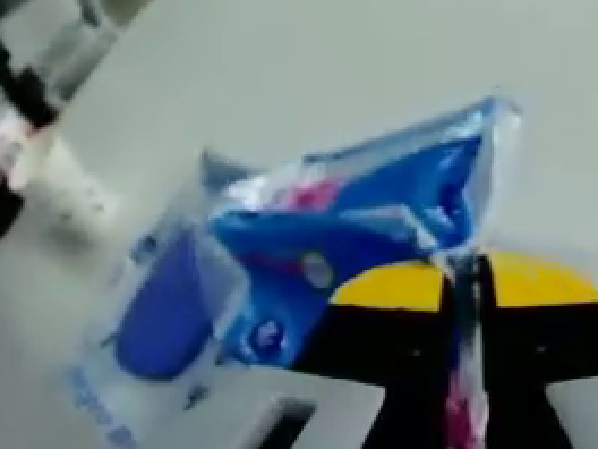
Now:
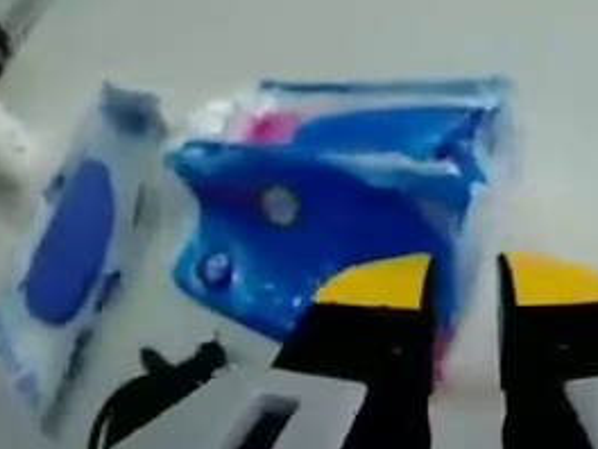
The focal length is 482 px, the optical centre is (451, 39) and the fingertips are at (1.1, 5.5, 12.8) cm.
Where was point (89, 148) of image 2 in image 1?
[188, 216]
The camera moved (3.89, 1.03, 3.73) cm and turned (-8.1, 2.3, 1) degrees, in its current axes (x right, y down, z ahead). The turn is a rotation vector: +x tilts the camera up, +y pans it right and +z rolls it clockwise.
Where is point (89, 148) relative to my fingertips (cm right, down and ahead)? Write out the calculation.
Match in image 1: (188, 216)
Lens distortion: too large to triangulate
Depth by eye: about 23.3 cm
Right of the camera: about -22.7 cm
Down from the camera: about 6.9 cm
Offset = (right, down, depth) - fingertips = (-22.7, 6.9, 23.3) - (1.1, 5.5, 12.8) = (-23.8, 1.4, 10.5) cm
Between the fingers? no
